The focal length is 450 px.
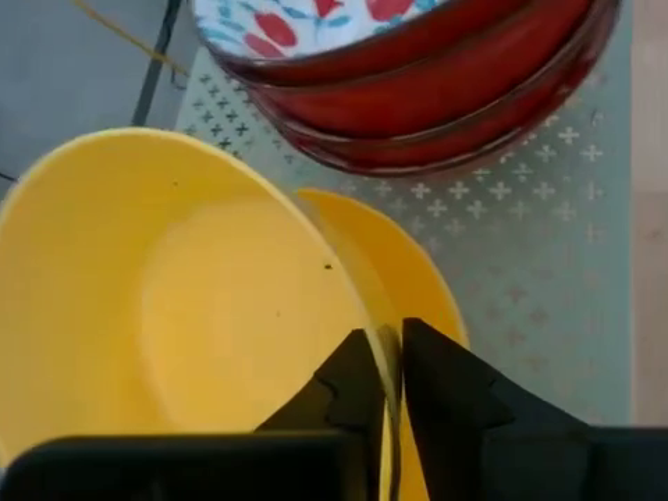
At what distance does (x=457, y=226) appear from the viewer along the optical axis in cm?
17.3

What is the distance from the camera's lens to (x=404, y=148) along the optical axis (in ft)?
0.419

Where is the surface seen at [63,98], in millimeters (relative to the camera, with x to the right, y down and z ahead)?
(-1030, -580, 1734)

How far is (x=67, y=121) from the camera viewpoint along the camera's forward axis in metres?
1.691

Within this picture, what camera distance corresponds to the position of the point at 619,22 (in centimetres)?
17.3

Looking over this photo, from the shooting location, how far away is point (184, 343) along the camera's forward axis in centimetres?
16.4

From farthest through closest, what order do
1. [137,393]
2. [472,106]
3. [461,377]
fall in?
[137,393] → [472,106] → [461,377]

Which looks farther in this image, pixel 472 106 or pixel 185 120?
pixel 185 120

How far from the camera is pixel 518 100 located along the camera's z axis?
0.117 meters

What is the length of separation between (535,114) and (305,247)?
0.250ft

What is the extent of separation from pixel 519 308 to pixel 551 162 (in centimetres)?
5.7

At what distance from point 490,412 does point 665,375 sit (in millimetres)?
245

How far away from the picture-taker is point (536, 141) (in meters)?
0.171

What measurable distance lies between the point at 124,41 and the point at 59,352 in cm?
190.7

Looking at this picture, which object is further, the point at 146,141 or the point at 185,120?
the point at 185,120

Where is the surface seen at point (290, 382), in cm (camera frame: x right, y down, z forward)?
(-1.5, 4.5, 15.3)

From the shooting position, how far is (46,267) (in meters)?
0.146

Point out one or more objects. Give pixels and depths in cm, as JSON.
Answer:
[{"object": "yellow mini bowl", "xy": [149, 294], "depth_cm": 16.5}]
